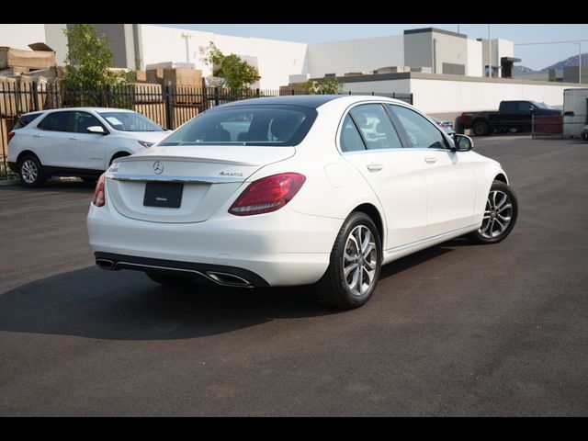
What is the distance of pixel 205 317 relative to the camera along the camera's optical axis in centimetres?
559

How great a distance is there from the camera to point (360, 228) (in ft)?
18.8

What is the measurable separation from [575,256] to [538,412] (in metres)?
4.15

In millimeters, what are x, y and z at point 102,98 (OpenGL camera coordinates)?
(-5458, 3468, -21328)

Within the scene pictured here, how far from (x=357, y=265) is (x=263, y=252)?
985mm

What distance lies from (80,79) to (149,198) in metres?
18.0

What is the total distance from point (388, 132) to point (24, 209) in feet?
26.6

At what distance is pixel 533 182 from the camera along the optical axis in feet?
49.2

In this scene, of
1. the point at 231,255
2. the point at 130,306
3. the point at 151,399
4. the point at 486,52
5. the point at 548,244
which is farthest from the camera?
the point at 486,52

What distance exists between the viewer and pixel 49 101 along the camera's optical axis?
67.9 feet

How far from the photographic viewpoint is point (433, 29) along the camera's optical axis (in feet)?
220

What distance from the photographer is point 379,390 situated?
4.05m

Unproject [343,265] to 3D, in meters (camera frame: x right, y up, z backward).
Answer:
(0.36, -0.33, -5.48)

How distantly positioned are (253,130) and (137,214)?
1.16m

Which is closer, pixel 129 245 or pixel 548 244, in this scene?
pixel 129 245

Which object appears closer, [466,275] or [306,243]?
[306,243]

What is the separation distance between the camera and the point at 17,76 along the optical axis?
67.5 ft

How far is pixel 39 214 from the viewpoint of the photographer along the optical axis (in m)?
11.8

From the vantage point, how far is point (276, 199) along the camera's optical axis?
508 centimetres

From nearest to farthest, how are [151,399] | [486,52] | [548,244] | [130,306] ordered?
[151,399], [130,306], [548,244], [486,52]

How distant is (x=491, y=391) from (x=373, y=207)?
2.22 metres

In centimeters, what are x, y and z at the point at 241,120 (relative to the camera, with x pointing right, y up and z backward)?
(-43, 81, -610)

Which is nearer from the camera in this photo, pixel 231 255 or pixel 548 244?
pixel 231 255
